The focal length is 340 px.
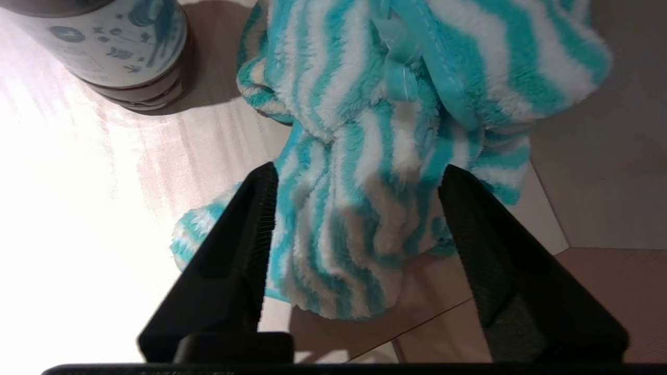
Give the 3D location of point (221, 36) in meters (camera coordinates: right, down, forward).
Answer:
(-0.075, -0.101, 0.219)

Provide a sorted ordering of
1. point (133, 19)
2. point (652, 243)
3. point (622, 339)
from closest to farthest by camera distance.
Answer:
point (622, 339) → point (133, 19) → point (652, 243)

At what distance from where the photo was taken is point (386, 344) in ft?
0.684

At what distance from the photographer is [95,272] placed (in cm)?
19.1

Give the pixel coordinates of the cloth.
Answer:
[375,129]

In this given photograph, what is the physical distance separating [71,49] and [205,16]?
0.106 meters

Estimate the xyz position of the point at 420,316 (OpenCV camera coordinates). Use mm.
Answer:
(55, 82, 215)

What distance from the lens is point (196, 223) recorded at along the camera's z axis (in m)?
0.178

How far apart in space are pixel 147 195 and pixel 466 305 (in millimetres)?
212

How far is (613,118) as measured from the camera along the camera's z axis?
6.94 inches

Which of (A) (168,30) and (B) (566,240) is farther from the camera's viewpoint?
(B) (566,240)

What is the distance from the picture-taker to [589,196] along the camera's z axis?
0.686 ft

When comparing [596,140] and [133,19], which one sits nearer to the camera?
[133,19]

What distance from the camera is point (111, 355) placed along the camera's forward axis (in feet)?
0.610

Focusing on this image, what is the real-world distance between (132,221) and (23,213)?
5.8cm

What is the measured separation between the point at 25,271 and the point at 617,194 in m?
0.339

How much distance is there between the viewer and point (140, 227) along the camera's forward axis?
0.197 meters

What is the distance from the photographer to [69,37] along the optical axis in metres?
0.127
